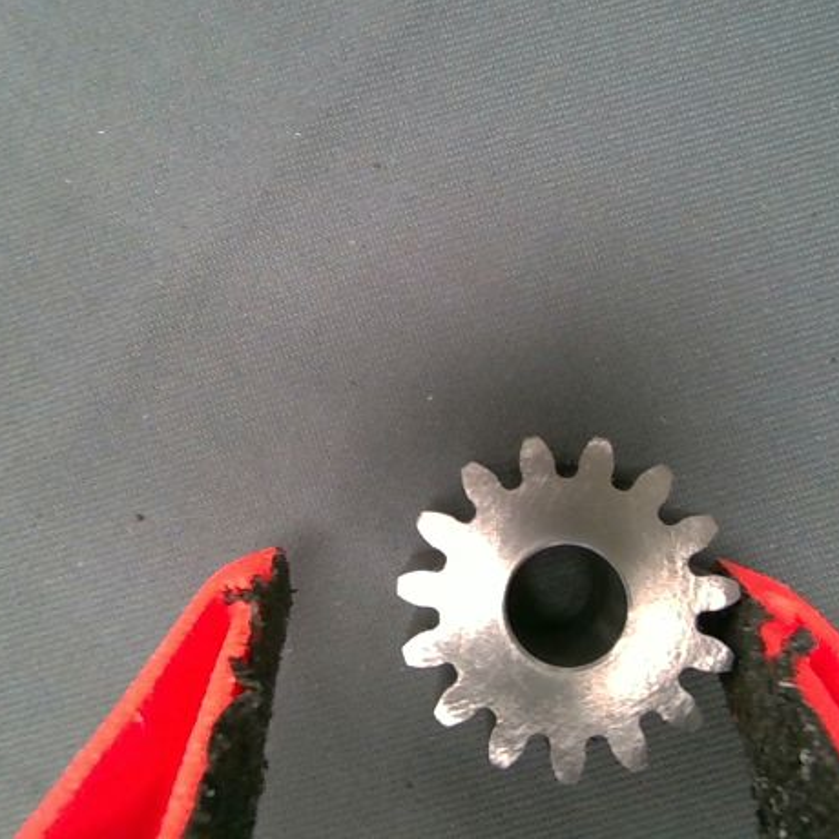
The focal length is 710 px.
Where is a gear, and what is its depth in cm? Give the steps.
Location: (560, 701)
Edge pixels: (568, 476), (568, 781)
Size in pixels = 781 - 476 = 305 px
True size ≈ 3.9 cm
Depth = focal length · true size / size in pixels = 710 · 3.9 / 305 = 9.1 cm
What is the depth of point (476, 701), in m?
0.093
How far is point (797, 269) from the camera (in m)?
0.109
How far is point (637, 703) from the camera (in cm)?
9.0
